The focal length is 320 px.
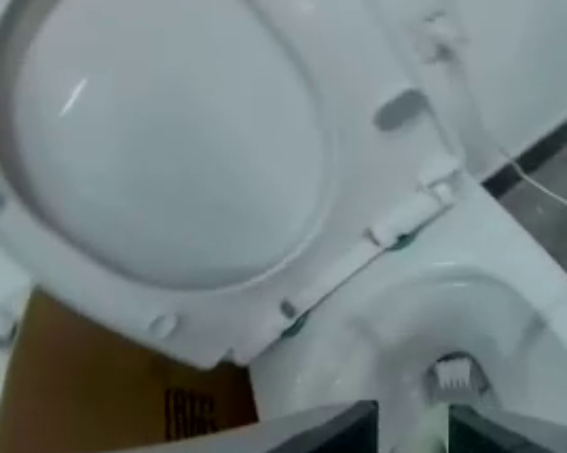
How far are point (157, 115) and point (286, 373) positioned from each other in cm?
28.5

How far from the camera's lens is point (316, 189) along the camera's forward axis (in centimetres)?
27.9

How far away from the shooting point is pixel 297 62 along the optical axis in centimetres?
22.0

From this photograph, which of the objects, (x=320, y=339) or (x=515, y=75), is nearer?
(x=320, y=339)

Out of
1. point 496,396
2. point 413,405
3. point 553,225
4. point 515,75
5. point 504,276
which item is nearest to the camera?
point 504,276

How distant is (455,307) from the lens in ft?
1.057

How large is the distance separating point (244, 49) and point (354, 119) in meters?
0.092

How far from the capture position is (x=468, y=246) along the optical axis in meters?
0.263

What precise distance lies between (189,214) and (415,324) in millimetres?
273

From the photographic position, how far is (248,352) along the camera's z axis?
14.48 inches

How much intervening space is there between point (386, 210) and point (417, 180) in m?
0.041

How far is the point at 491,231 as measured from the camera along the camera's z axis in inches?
9.87

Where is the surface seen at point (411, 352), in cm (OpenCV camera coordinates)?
(15.6, 16.5, 37.2)

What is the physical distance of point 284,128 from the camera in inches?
9.92

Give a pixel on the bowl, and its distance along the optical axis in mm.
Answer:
(551, 343), 184 mm

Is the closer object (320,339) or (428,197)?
(428,197)

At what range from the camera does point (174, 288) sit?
1.043 feet

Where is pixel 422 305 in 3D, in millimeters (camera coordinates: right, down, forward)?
(152, 91, 332)
